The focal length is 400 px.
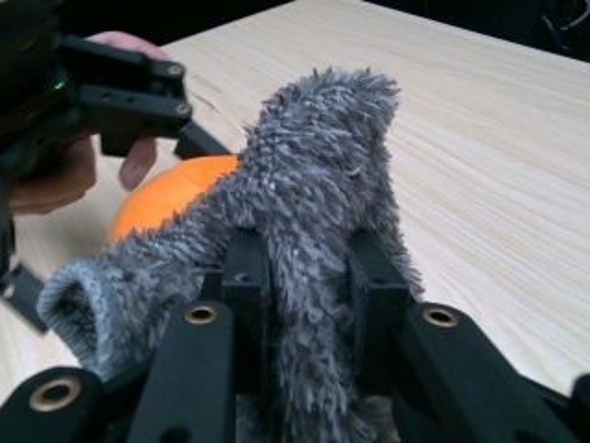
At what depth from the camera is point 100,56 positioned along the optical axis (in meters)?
0.174

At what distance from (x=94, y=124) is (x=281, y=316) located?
14.2 cm

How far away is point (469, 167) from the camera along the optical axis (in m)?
0.331

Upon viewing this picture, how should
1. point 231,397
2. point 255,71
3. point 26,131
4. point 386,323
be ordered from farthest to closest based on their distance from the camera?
point 255,71, point 26,131, point 386,323, point 231,397

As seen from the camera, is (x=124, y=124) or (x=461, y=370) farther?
(x=124, y=124)

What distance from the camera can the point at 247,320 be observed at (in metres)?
0.072

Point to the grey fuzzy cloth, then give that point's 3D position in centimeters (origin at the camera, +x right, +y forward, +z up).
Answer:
[310, 211], at (0.3, 8.5, 0.2)

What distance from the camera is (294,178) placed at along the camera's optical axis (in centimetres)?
8.5

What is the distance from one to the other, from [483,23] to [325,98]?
5.379 ft

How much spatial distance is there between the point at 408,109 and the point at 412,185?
113mm

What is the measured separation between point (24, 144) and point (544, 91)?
0.445 metres

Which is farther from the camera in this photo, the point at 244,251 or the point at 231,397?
the point at 244,251

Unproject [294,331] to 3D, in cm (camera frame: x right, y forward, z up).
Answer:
(0.0, 7.8, -2.1)

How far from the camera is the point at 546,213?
0.959 feet

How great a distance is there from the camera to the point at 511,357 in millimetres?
219

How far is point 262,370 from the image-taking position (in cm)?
7.5

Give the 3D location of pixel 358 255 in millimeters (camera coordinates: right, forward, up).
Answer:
(13, 82, -7)

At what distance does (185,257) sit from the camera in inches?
3.68
